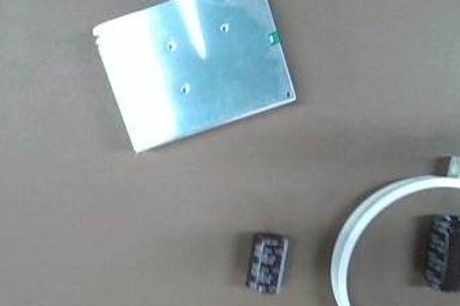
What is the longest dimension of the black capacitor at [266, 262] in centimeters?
5.0 centimetres
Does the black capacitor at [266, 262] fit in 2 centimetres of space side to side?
no
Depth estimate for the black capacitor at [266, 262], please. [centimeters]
43.7 centimetres
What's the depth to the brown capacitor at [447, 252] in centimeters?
43.5 centimetres
